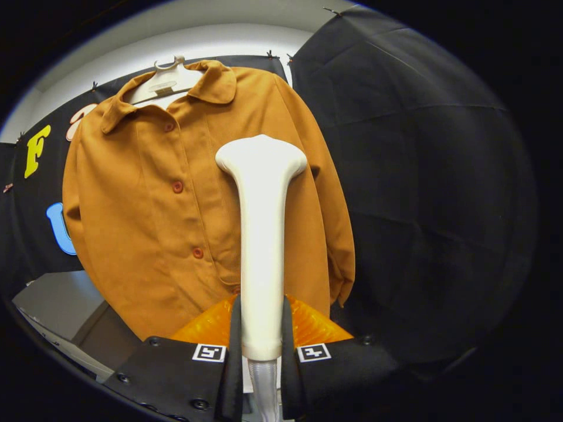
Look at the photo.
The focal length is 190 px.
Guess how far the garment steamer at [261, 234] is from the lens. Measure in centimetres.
Its depth is about 13.4 centimetres.
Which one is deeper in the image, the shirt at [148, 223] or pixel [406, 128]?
Pixel [406, 128] sits farther back.
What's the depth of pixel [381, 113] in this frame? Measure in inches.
19.0 inches or so.
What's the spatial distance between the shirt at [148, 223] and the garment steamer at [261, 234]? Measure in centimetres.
~18.4 centimetres
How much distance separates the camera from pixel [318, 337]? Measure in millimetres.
It's 78 millimetres away.
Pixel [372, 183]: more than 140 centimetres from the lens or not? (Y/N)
N
